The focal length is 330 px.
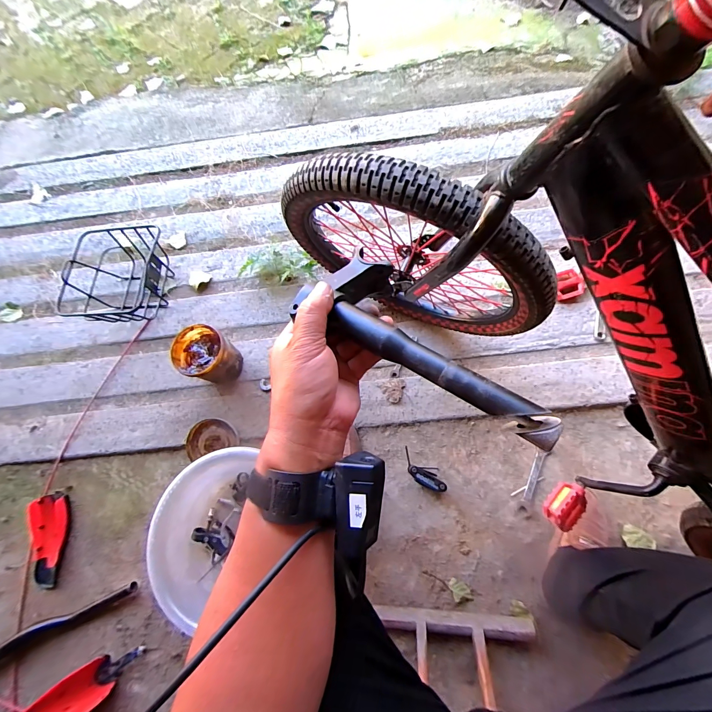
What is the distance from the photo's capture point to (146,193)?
1.006 metres

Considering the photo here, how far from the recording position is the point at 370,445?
80.7 centimetres

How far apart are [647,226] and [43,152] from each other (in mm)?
1526

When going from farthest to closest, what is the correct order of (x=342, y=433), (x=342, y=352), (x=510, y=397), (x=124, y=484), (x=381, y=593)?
(x=124, y=484) → (x=381, y=593) → (x=342, y=352) → (x=342, y=433) → (x=510, y=397)

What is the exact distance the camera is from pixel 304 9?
1.267 meters

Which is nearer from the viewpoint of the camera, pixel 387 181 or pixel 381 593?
pixel 387 181

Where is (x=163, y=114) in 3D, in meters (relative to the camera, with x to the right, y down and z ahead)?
(-0.650, -0.816, 1.105)

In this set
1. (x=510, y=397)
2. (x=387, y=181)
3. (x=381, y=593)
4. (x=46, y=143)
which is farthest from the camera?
(x=46, y=143)

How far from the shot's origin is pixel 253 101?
1.131m

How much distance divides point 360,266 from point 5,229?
123.9 cm

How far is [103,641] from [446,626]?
81.6cm

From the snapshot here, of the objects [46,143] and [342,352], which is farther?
[46,143]

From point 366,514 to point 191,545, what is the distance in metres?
0.779

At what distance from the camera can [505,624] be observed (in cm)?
65.6

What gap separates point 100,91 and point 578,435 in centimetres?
184.2

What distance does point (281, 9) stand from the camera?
1.274 m

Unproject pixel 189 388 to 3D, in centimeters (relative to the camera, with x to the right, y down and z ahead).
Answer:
(-46.4, 9.1, 91.5)

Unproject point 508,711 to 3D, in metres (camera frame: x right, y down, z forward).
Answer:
(0.289, 0.674, 0.620)

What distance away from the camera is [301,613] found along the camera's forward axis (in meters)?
0.238

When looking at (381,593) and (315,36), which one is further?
(315,36)

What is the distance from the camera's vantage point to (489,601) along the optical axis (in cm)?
69.8

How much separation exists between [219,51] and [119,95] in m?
0.407

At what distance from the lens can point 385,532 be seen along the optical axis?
760 mm
